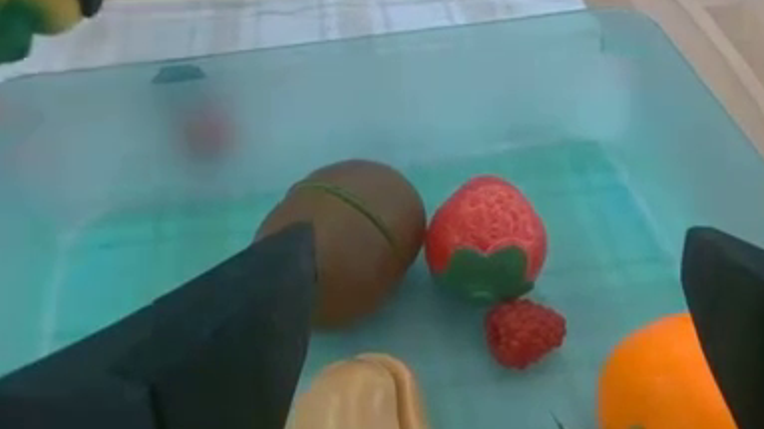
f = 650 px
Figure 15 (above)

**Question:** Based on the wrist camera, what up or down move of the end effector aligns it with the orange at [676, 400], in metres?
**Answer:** Move 0.067 m down.

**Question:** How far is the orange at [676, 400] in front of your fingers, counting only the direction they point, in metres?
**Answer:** Roughly 0.045 m.

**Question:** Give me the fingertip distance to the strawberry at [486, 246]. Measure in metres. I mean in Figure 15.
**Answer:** I'd put it at 0.107 m.

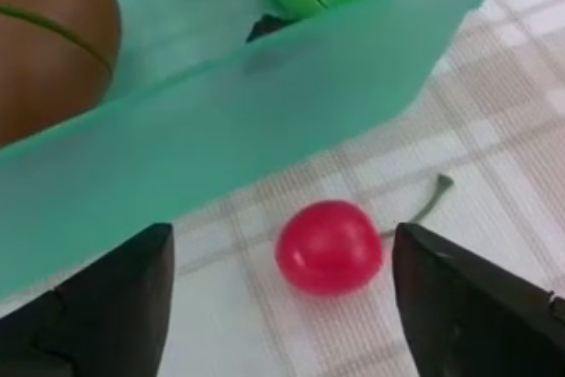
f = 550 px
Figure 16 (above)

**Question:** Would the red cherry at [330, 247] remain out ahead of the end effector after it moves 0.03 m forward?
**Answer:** No.

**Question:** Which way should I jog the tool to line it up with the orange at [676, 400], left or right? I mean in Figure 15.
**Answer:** Pretty sure it's right.

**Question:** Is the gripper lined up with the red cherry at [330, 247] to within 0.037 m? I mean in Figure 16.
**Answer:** Yes.

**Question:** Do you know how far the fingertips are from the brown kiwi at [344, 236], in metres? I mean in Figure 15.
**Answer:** Roughly 0.113 m.

